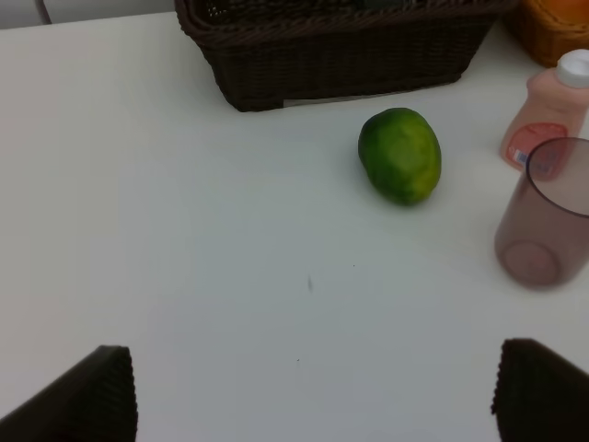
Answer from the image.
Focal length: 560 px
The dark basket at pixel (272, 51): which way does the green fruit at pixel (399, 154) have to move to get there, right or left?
Left
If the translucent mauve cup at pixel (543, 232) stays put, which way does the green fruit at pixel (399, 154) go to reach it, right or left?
Right
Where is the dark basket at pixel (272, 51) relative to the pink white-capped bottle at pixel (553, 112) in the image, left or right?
Left
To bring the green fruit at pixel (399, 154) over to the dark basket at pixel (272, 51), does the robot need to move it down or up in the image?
Up
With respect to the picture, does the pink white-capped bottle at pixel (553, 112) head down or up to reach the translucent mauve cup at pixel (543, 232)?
Down
